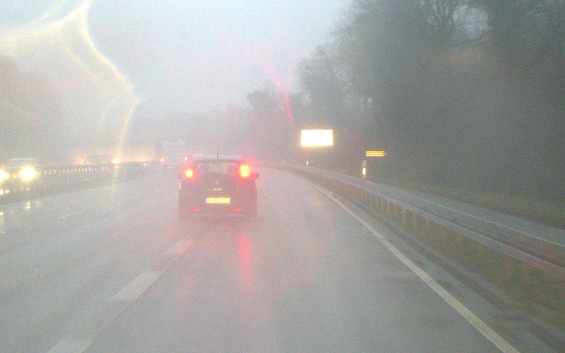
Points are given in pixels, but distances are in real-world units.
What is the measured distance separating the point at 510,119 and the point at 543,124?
1575 millimetres

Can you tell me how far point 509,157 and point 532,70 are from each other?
14.0m

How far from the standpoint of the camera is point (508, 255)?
17.9 metres

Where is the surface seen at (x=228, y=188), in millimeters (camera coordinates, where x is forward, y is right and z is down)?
(26121, -1091, 234)

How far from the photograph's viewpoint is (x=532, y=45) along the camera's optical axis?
6383 cm

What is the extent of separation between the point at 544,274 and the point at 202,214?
38.4 feet

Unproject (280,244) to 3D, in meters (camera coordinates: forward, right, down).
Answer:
(26.17, -0.03, 1.36)

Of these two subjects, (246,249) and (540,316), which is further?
(246,249)

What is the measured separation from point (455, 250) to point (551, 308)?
7046 mm

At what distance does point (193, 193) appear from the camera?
26.0 m

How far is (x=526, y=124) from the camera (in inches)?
1980

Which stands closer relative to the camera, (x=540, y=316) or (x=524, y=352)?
(x=524, y=352)

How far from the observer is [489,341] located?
10874mm

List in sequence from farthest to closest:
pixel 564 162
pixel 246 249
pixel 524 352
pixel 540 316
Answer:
1. pixel 564 162
2. pixel 246 249
3. pixel 540 316
4. pixel 524 352

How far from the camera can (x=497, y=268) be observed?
16.3 m

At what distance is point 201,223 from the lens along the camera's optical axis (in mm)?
26018

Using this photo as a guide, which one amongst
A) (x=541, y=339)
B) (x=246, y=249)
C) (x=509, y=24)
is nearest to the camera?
(x=541, y=339)

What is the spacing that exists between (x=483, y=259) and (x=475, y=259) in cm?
31

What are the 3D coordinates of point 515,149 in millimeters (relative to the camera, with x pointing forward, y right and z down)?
(50633, 9076, -1047)

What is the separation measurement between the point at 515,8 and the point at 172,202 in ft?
134

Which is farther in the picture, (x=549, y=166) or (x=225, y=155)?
(x=549, y=166)

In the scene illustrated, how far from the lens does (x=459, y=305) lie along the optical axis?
13.6 metres

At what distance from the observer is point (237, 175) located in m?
26.1
